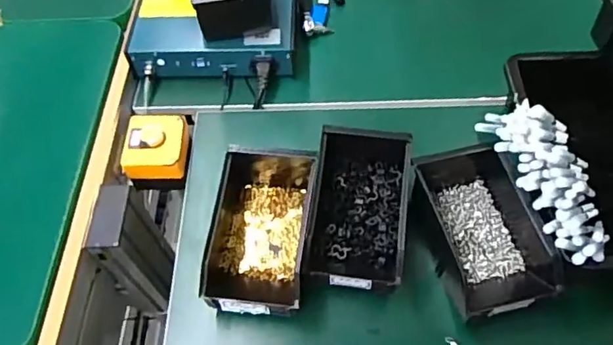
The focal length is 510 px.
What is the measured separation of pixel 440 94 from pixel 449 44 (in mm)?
103

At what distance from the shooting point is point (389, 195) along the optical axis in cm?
59.5

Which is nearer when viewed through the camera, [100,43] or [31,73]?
[31,73]

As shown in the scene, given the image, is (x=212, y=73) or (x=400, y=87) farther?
(x=400, y=87)

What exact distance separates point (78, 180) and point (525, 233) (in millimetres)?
519

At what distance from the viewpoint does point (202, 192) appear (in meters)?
0.630

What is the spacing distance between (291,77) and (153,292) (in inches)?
13.63

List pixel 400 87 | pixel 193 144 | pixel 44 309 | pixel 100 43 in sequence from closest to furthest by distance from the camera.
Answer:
pixel 44 309 → pixel 193 144 → pixel 100 43 → pixel 400 87

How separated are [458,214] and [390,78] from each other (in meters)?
0.541

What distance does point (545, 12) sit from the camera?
0.964 m

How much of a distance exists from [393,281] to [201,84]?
0.392 m

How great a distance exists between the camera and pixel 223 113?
0.702 meters

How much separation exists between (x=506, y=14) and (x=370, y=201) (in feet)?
2.032

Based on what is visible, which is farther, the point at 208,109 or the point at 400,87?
the point at 400,87

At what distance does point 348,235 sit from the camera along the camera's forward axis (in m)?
0.570

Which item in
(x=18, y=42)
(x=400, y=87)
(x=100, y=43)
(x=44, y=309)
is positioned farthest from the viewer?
(x=400, y=87)

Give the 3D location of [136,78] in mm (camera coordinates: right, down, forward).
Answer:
(-236, -130, 704)

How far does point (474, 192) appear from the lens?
0.604m

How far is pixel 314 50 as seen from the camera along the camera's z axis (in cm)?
104.2

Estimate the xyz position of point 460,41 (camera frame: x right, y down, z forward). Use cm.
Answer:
(31.5, -26.8, 104.1)

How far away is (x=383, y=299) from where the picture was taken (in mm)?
542

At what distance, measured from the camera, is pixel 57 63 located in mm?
785

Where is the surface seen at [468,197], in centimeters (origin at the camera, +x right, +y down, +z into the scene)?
(19.2, 2.9, 60.1)
